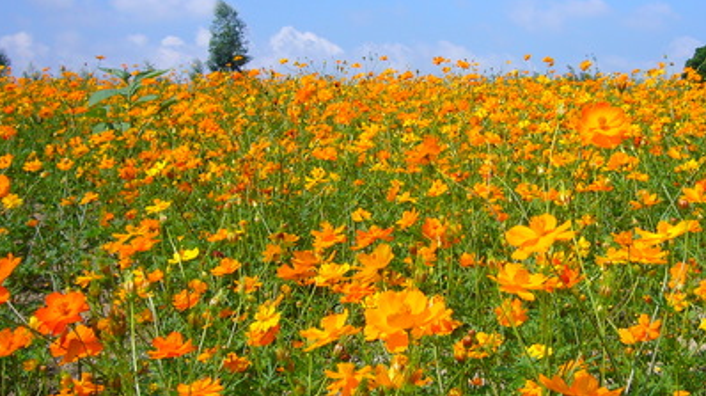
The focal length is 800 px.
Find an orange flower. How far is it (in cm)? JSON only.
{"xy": [579, 384], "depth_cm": 47.8}
